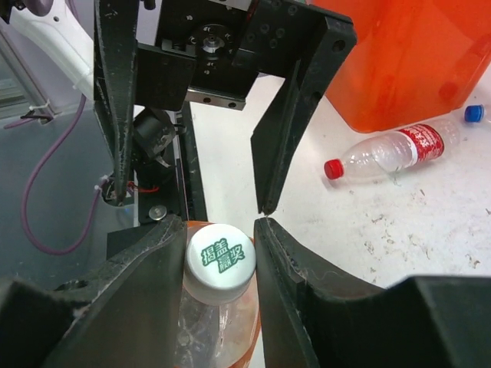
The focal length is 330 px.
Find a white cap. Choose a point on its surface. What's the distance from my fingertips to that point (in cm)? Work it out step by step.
Where the fingertips would meet: pixel (219, 224), depth ≈ 14.9 cm
White cap: pixel (220, 252), depth ≈ 13.2 cm
Forward = object depth - fingertip depth = 13.2 - 14.9 = -1.7 cm
Right of the fingertips ≈ 0.1 cm
Down from the fingertips ≈ 0.9 cm
Total distance = √(forward² + right² + down²) = √((-1.7)² + 0.1² + 0.9²) = 1.9 cm
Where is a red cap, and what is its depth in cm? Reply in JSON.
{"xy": [333, 168], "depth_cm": 52.7}
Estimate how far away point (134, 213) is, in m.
0.57
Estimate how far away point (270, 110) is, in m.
0.23
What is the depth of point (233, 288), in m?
0.13
